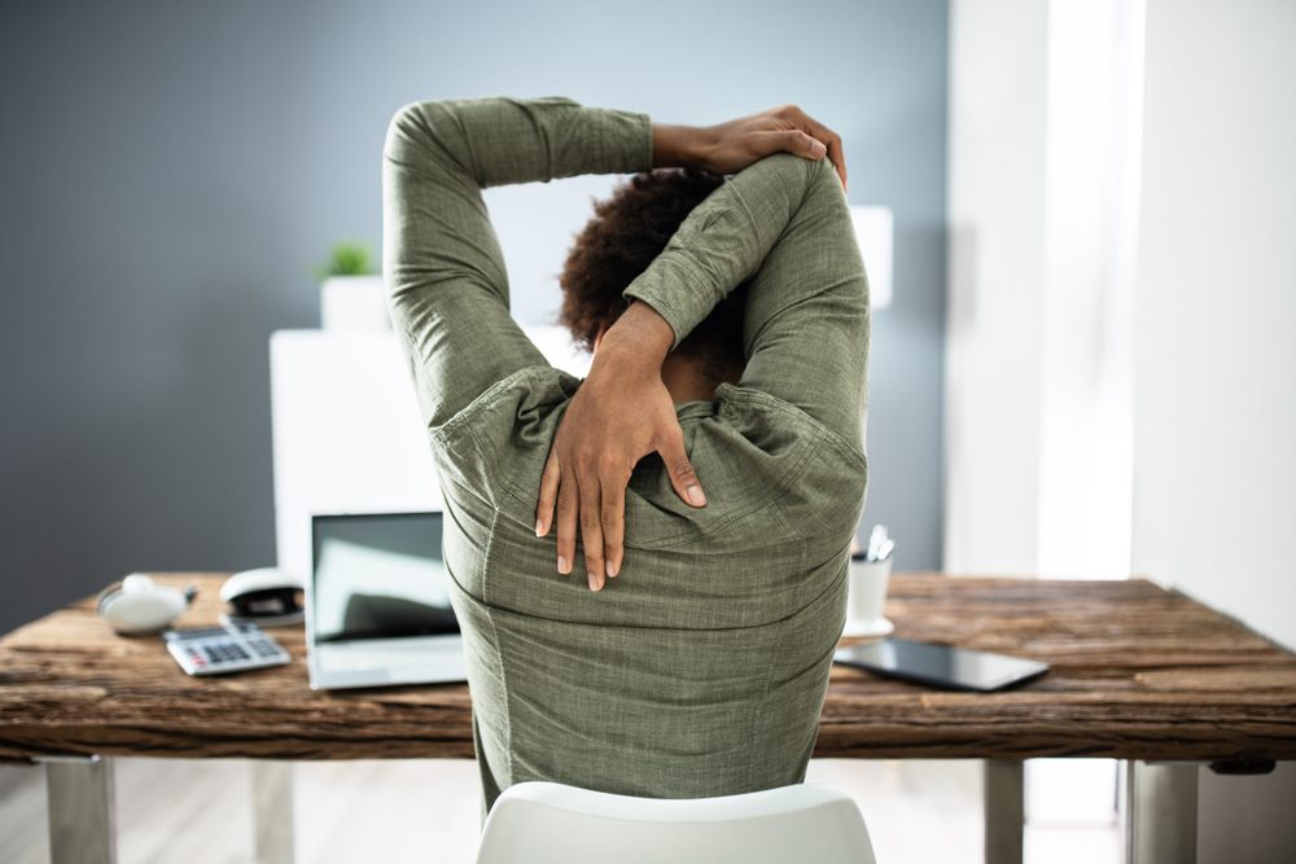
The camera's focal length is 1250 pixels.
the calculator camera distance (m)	1.52
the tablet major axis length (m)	0.25
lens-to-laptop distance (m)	1.56
